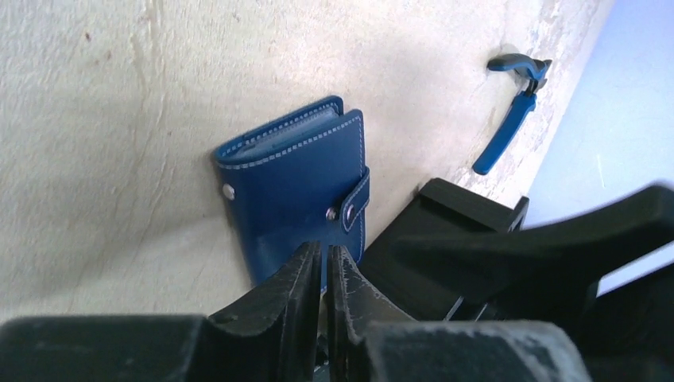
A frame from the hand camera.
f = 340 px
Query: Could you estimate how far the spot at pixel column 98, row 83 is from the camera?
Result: Its depth is about 4.0 in.
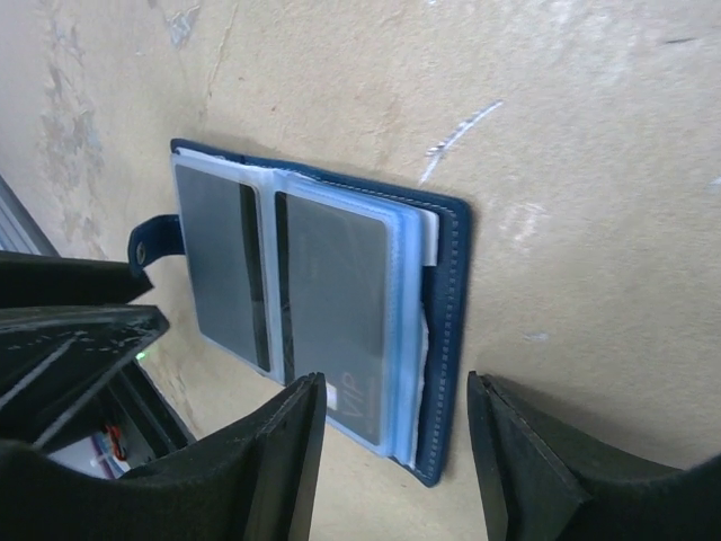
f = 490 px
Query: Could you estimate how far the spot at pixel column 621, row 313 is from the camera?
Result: Its depth is about 4.5 in.
